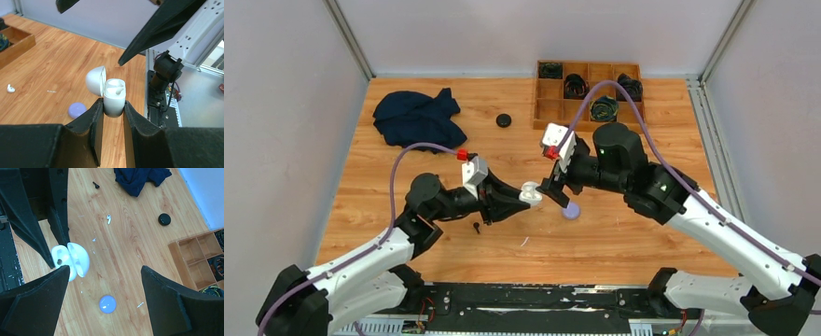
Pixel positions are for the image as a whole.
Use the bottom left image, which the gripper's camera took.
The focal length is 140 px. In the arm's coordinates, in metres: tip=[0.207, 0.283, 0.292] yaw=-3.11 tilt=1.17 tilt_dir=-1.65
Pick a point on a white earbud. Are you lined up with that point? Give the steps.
White earbud: at (109, 218)
Going straight down, the gripper lands at: (86, 283)
Error right in the image ≈ 0.066 m
Error up in the image ≈ 0.219 m
Image right, in the arm's axes = (cos(yaw), sin(yaw)) = (cos(-3.11), sin(-3.11)) = (-1.000, -0.032)
Image up, in the arm's axes = (-sin(yaw), cos(yaw)) = (0.032, -1.000)
Move = error right × image right + error up × image up = 0.066 × (-1.000, -0.032) + 0.219 × (0.032, -1.000) = (-0.059, -0.221) m
Goal = tip + move = (0.207, 0.283) + (-0.059, -0.221) = (0.148, 0.062) m
Length of the move = √((-0.059)² + (-0.221)²) = 0.229 m
Lined up (within 0.02 m)? 0.229 ≥ 0.02, so no
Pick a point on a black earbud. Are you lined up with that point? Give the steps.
Black earbud: at (95, 184)
Going straight down, the gripper lands at: (86, 283)
Error right in the image ≈ 0.012 m
Error up in the image ≈ 0.349 m
Image right, in the arm's axes = (cos(yaw), sin(yaw)) = (cos(-3.11), sin(-3.11)) = (-1.000, -0.032)
Image up, in the arm's axes = (-sin(yaw), cos(yaw)) = (0.032, -1.000)
Move = error right × image right + error up × image up = 0.012 × (-1.000, -0.032) + 0.349 × (0.032, -1.000) = (-0.001, -0.349) m
Goal = tip + move = (0.207, 0.283) + (-0.001, -0.349) = (0.206, -0.066) m
Length of the move = √((-0.001)² + (-0.349)²) = 0.349 m
Lined up (within 0.02 m)? 0.349 ≥ 0.02, so no
